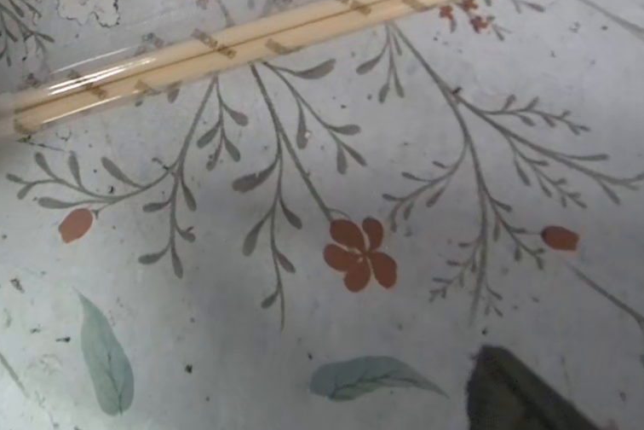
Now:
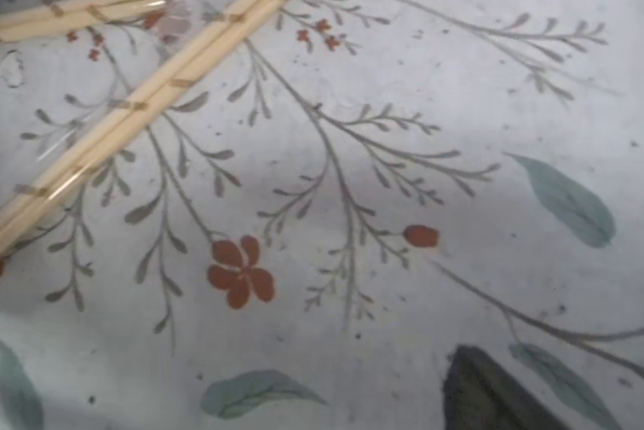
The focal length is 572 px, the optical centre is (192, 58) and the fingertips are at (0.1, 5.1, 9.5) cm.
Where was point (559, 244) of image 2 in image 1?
out of view
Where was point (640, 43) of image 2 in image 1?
out of view
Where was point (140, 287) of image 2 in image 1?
[247, 258]
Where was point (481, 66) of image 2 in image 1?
[639, 70]
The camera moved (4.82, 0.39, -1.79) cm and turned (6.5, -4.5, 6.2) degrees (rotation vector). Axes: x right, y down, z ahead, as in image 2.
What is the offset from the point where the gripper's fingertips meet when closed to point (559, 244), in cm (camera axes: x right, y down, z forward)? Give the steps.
Match in image 1: out of view, so can't triangulate
Estimated depth ≈ 13.9 cm
Right of the camera ≈ 8.9 cm
Down from the camera ≈ 4.2 cm
From the fingertips = (right, down, depth) - fingertips = (8.9, 4.2, 13.9) - (0.1, 5.1, 9.5) = (8.8, -0.9, 4.4) cm
Would the fingertips close on that exact spot? no
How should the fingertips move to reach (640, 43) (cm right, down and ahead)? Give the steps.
Match in image 1: out of view, so can't triangulate
Estimated depth ≈ 14.5 cm
Right of the camera = (x - centre x) · depth / focal length = (640 - 192) · 14.5 / 572 = 11.4 cm
Down from the camera = (y - centre y) · depth / focal length = (43 - 58) · 14.5 / 572 = -0.4 cm
From the fingertips = (right, down, depth) - fingertips = (11.4, -0.4, 14.5) - (0.1, 5.1, 9.5) = (11.3, -5.5, 5.0) cm
Would the fingertips close on that exact spot? no
